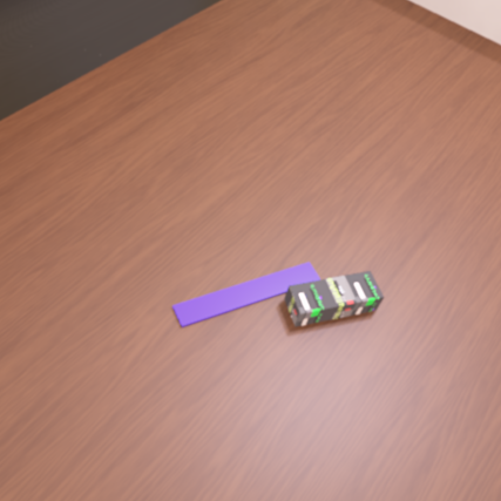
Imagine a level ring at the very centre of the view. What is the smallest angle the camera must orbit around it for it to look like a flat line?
51 deg
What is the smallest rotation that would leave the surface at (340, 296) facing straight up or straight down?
0 deg
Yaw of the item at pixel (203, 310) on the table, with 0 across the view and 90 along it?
26 deg
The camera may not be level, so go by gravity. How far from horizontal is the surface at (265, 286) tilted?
0 deg
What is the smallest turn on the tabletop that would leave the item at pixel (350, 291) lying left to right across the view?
18 deg
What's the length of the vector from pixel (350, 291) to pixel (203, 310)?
15 centimeters
